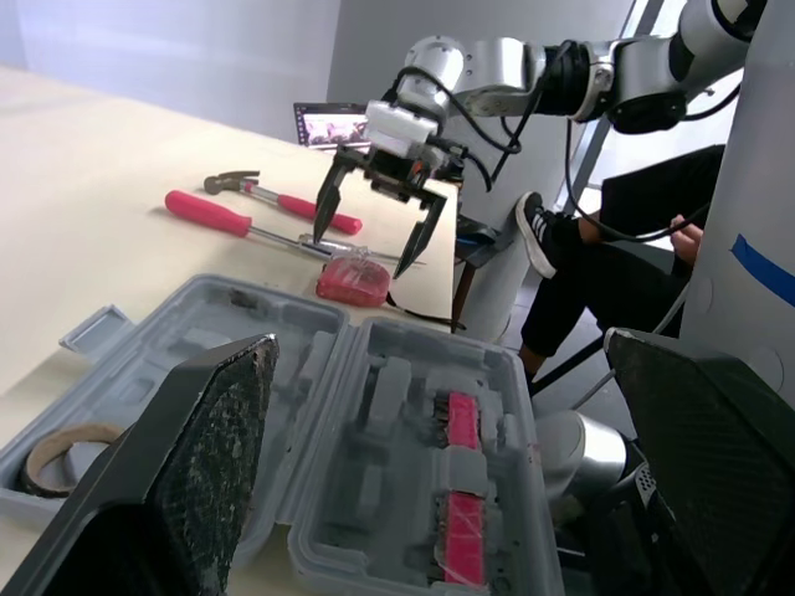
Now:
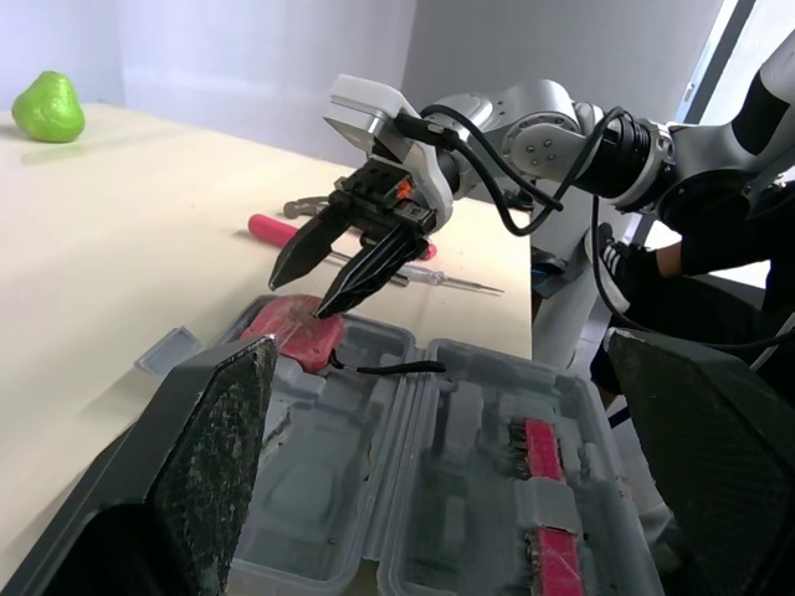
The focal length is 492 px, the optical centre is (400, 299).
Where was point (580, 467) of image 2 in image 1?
[497, 436]
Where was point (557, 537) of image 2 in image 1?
[465, 500]
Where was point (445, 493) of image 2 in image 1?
[365, 466]
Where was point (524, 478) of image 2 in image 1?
[442, 447]
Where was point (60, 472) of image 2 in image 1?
out of view
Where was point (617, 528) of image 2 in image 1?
[522, 487]
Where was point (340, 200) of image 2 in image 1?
moved
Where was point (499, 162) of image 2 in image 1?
moved
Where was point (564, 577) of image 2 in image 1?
[472, 535]
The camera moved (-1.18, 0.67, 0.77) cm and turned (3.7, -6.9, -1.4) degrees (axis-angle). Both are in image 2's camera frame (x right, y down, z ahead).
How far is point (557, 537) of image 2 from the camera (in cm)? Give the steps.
In image 1: (465, 500)
Lens distortion: small
Without the rotation = (465, 500) rotated by (-3.7, 6.9, 1.4) degrees = (524, 546)
Parallax in x = 524 - 557 = -33 px
Pixels from centre = 524 - 400 = 124 px
Depth = (focal length * move right - pixels from centre * move ahead) / parallax = (492 * (-1.18) - 124 * 0.77) / (-33) = (-580.56 - 95.48) / (-33) = -676.04 / (-33) = 20.5 cm
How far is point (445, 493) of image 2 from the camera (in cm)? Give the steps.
In image 1: (365, 466)
Lens distortion: small
Without the rotation = (365, 466) rotated by (-3.7, 6.9, 1.4) degrees = (420, 502)
Parallax in x = 420 - 445 = -25 px
Pixels from centre = 420 - 400 = 20 px
Depth = (focal length * move right - pixels from centre * move ahead) / parallax = (492 * (-1.18) - 20 * 0.77) / (-25) = (-580.56 - 15.4) / (-25) = -595.96 / (-25) = 23.8 cm
